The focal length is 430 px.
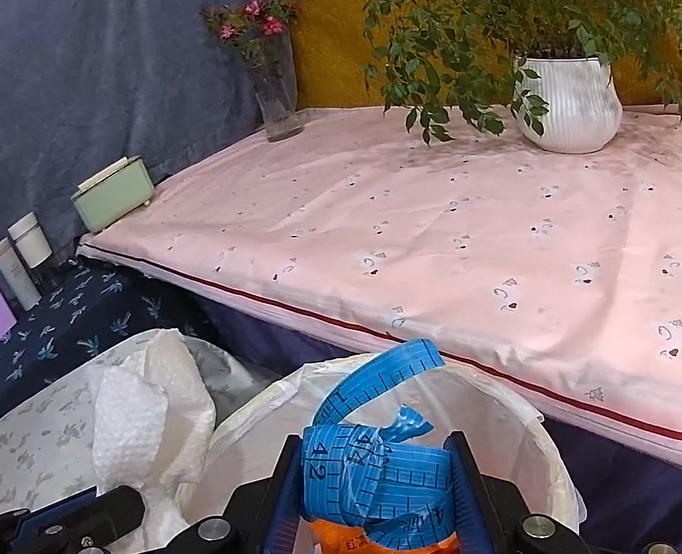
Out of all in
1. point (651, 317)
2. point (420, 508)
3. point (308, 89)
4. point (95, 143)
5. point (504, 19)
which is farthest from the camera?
point (308, 89)

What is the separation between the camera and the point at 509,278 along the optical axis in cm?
31.6

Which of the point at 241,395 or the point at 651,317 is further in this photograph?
the point at 241,395

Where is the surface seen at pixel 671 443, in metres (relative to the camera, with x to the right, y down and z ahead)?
(0.184, 0.086, 0.172)

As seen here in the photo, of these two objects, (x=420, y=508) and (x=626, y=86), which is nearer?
(x=420, y=508)

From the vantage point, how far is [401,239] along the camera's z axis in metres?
0.420

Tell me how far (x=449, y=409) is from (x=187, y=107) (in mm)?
1102

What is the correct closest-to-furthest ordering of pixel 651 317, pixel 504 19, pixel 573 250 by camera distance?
pixel 651 317 → pixel 573 250 → pixel 504 19

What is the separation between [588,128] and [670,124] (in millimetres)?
252

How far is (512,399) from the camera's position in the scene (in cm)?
24.1

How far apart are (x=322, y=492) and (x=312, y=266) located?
299 millimetres

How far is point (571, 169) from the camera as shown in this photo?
0.470m

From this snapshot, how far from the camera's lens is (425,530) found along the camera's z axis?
100mm

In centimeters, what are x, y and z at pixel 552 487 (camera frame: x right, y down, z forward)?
(11.0, 10.8, 18.4)

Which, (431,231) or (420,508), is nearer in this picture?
(420,508)

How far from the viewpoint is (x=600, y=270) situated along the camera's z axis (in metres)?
0.292

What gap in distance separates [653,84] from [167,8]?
1137 mm

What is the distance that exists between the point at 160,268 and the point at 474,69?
0.506 m

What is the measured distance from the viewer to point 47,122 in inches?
33.14

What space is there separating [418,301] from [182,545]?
10.59 inches

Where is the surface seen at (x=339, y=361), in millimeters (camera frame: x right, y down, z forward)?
(-2, 64, 324)

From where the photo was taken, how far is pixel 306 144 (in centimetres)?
93.5

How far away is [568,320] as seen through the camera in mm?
256
